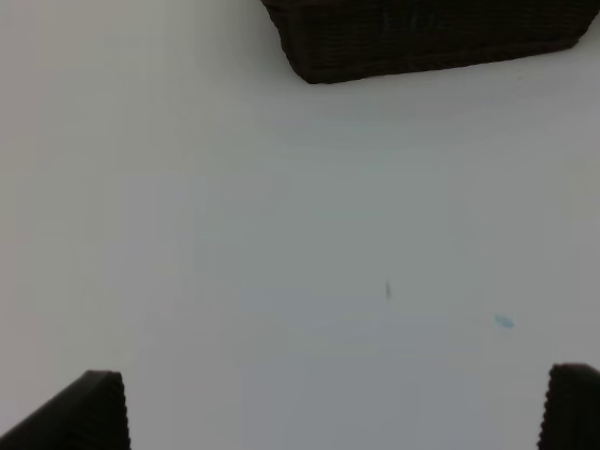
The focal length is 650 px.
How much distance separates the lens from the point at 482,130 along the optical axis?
0.457 m

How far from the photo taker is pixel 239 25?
55.6 cm

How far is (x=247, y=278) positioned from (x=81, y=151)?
0.171m

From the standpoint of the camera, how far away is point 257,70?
51.8 centimetres

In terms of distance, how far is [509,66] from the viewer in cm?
49.6

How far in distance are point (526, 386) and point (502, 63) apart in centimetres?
26.5

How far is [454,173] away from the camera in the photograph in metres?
0.434

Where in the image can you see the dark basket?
[431,25]

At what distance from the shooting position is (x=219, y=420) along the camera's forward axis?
342 millimetres

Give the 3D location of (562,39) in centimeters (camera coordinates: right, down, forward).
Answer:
(19.5, -13.7, 48.5)

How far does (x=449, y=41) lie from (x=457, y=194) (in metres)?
0.122

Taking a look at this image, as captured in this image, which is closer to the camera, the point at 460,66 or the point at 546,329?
the point at 546,329

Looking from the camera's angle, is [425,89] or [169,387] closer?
[169,387]

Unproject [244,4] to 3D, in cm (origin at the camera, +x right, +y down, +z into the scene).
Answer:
(-4.8, -19.1, 57.2)

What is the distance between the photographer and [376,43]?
46.5cm

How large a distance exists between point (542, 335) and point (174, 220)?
0.235 meters

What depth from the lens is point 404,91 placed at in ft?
1.604
